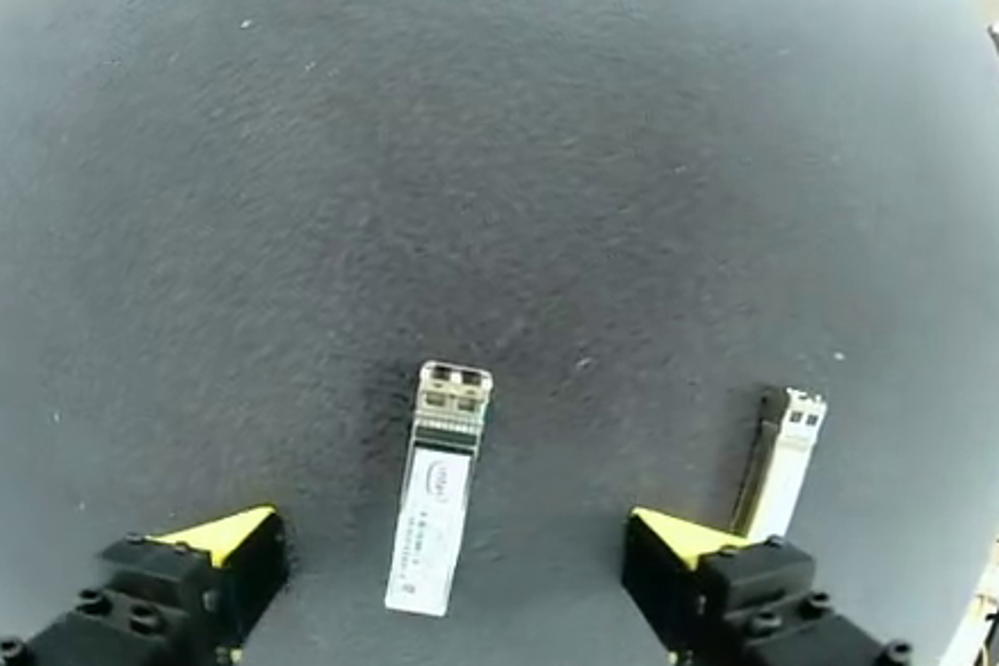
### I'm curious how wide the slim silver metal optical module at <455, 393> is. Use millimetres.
Roughly 12 millimetres.

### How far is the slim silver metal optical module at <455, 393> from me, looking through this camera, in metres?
That's 0.093 metres.

